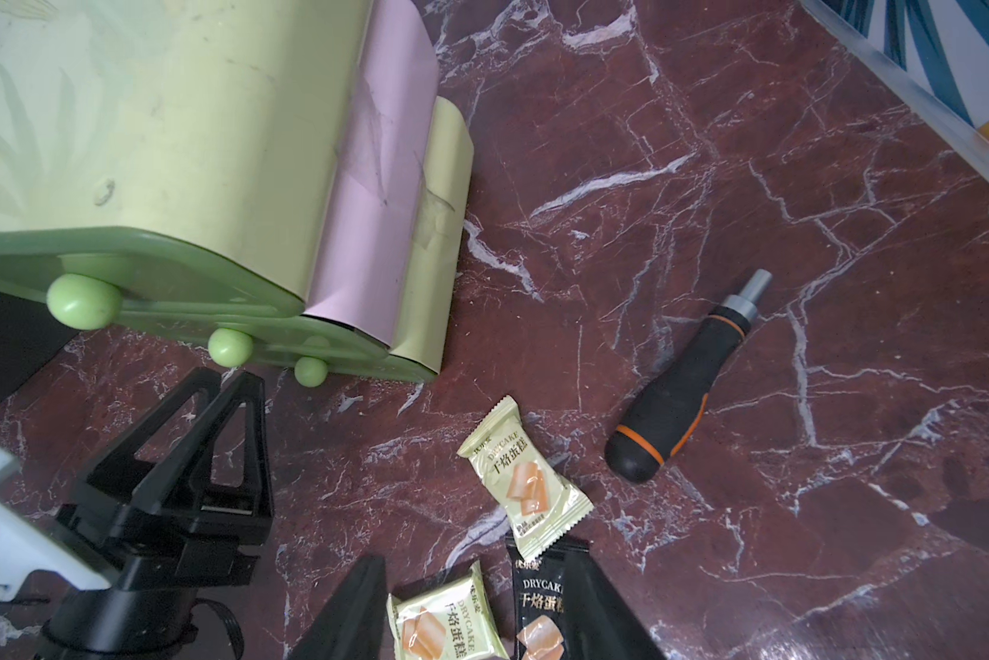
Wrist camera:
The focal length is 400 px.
Query: Need to know: does aligning with the black packet located at (541, 624) require a leftward move of the jaws? Yes or no?
Result: no
Query: up/down in my cam frame to face the black packet located at (541, 624)
Result: down
